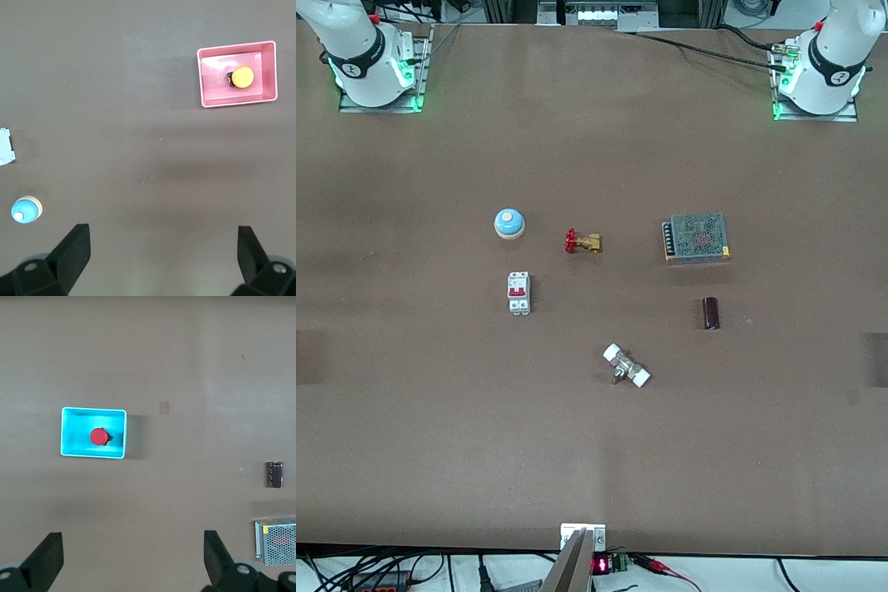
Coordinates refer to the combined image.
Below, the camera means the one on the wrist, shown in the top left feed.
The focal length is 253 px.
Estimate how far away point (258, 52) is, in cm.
52.3
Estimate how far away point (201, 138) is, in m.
0.57
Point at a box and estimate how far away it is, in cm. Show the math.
Location: (270, 68)
Endpoints: (235, 45), (241, 104)
Span in the image = √((241 - 235)² + (104 - 45)²) = 59 px
Actual span ≈ 11.5 cm
Depth = focal length × actual span / span in the image = 253 × 11.5 / 59 = 49.3 cm
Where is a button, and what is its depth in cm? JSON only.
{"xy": [242, 78], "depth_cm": 45.7}
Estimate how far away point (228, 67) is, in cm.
53.3
